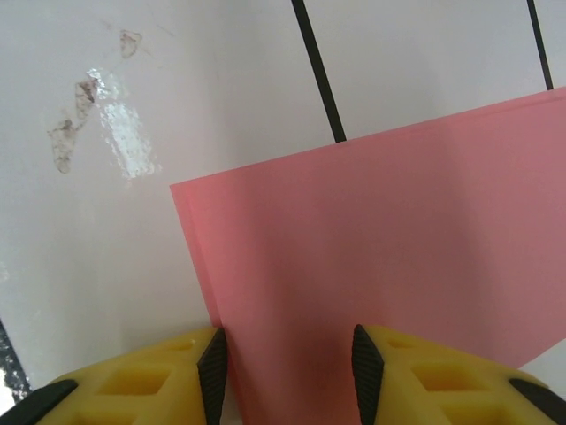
From where this photo was taken, how far away is pixel (259, 110)? Use a full sentence. -> From the look of it, pixel (259, 110) is 0.099 m from the camera.
Tell me the distance from the viewpoint to pixel (365, 347). Tell me briefly. -> The distance between the lens and pixel (365, 347) is 0.084 m.
how far apart pixel (353, 360) and pixel (240, 100)
Use a full sentence. -> Taking depth into account, pixel (353, 360) and pixel (240, 100) are 0.080 m apart.
Estimate the camera's range to pixel (240, 100). Tell me briefly. -> Looking through the camera, pixel (240, 100) is about 0.098 m away.
So how far is pixel (259, 110) from pixel (20, 236)? Tell me briefly. -> As the crow flies, pixel (259, 110) to pixel (20, 236) is 0.067 m.
What depth would a depth sensor at the camera report for pixel (117, 45)? Tell me briefly. -> The camera sees pixel (117, 45) at a depth of 0.087 m.
